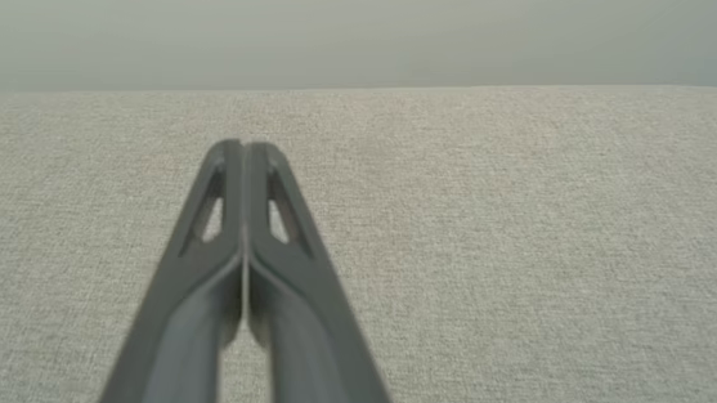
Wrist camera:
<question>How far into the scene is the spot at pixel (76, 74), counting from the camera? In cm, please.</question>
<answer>It's roughly 67.9 centimeters from the lens.</answer>
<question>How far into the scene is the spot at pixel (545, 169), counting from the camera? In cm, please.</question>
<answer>It's roughly 37.9 centimeters from the lens.</answer>
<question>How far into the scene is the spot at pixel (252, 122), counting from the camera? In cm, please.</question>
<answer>It's roughly 40.9 centimeters from the lens.</answer>
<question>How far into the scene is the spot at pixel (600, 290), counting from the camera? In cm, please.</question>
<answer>It's roughly 30.6 centimeters from the lens.</answer>
